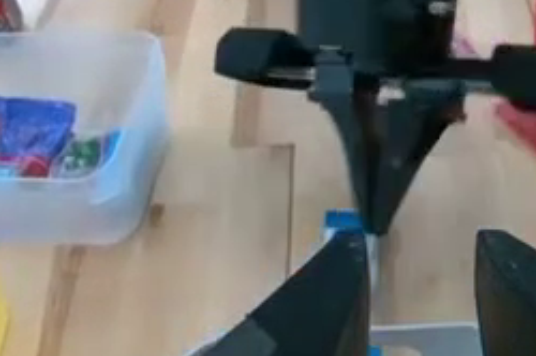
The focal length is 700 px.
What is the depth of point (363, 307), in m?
0.09
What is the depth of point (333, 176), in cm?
43.6
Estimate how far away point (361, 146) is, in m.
0.36
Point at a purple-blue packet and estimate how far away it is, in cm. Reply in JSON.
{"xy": [13, 129], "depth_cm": 44.0}
